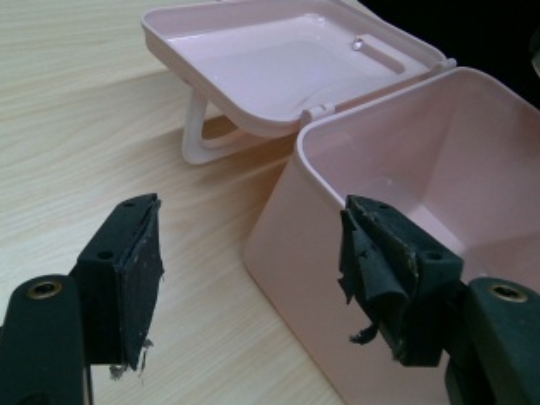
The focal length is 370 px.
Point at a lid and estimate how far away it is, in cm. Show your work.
Position in the image: (287, 60)
Edge pixels: (171, 68), (445, 68)
Size in pixels = 445 − 171 = 274 px
True size ≈ 21.3 cm
Distance from the camera = focal length × true size / size in pixels = 370 × 21.3 / 274 = 28.8 cm
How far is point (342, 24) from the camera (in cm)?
36.3
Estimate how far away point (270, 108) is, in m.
0.26
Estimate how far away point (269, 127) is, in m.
0.22
